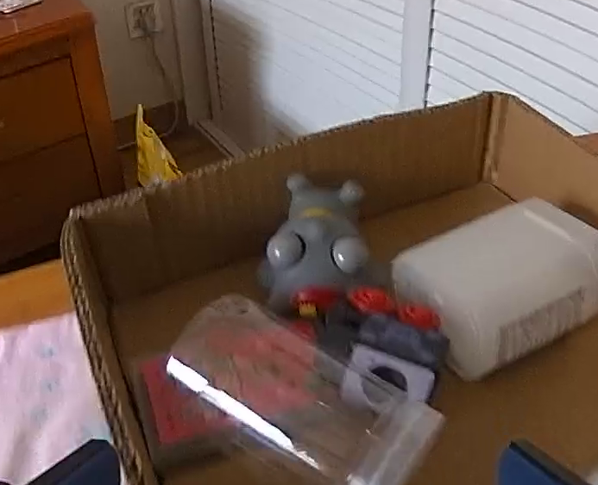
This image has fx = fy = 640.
Question: Tell me the distance from the camera to the spot at (135, 432). Measure in centimeters. Leave out the unit.
Answer: 21.6

Question: Tell me the distance from the camera to the spot at (480, 157). Measure in centimeters. Leave out the unit.
Answer: 37.9

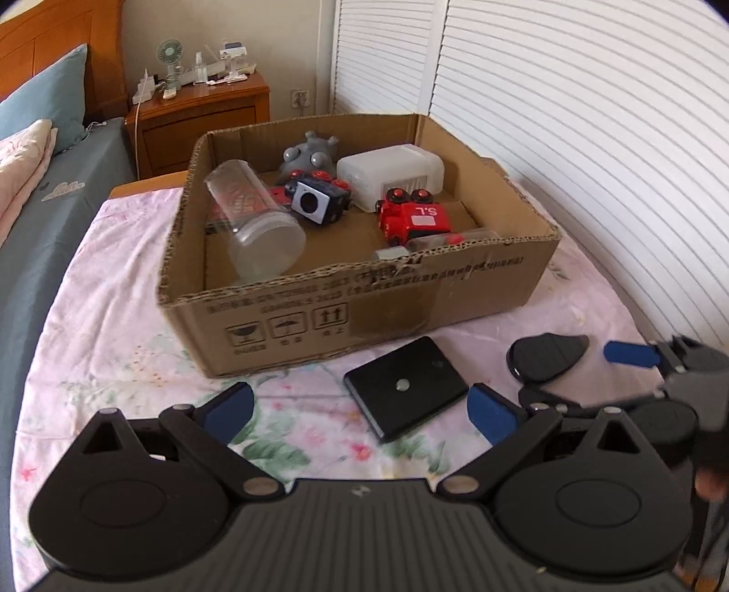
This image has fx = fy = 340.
Question: Tell me the distance from the camera to the spot at (288, 66). Measure in centimeters. Leave out the unit.
Answer: 116.0

Question: Tell me the distance from the camera to the spot at (535, 279). Measure in centimeters. Leave out the unit.
Answer: 23.1

